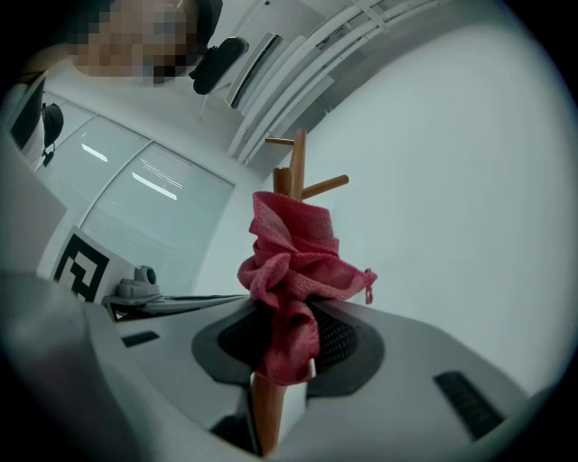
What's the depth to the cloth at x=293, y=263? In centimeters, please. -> Around 9.8 cm.
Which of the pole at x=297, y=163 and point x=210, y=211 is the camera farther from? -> Point x=210, y=211.
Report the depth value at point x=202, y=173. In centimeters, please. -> Around 118.8 cm.
